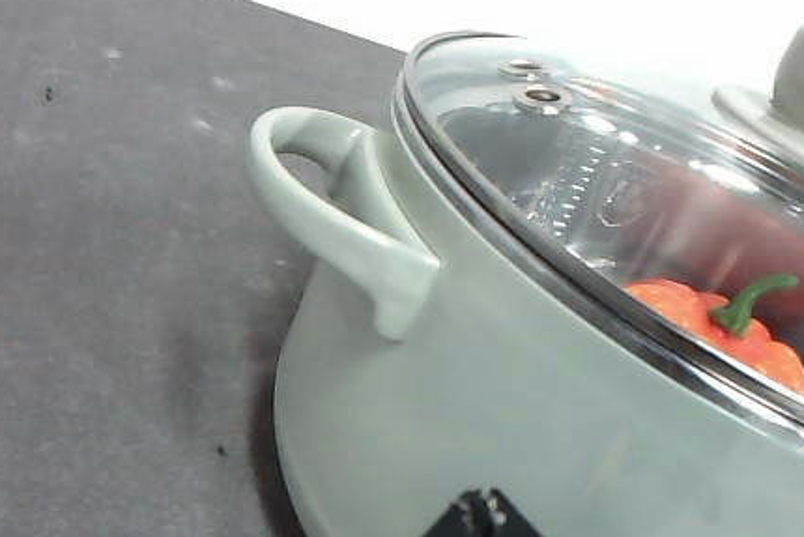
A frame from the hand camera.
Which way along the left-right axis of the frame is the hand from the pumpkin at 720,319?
left
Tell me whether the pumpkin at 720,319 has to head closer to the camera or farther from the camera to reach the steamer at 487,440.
closer
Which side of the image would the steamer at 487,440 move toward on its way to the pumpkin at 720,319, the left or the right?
right
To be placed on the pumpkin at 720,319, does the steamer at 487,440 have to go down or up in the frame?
up
